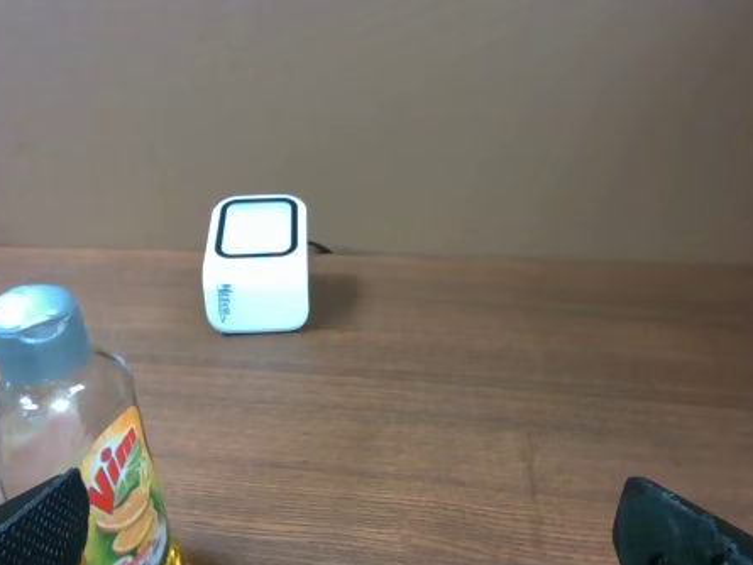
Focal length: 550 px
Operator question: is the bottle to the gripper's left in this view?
yes
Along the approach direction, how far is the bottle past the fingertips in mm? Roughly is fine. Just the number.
89
